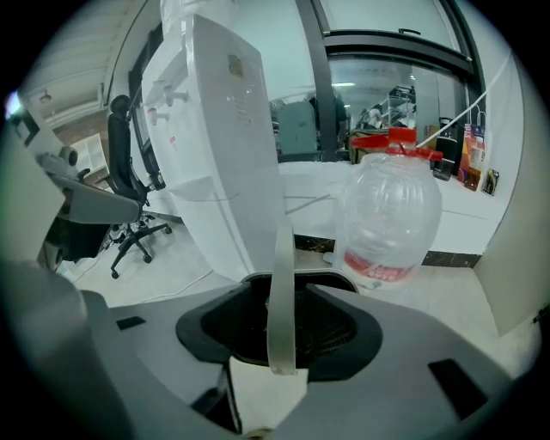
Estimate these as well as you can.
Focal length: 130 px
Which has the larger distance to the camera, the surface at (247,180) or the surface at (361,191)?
The surface at (247,180)
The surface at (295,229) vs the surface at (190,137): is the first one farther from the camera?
Yes
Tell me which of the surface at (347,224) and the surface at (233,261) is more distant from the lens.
The surface at (233,261)
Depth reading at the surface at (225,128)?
223 mm
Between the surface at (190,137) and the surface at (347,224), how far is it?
409 mm
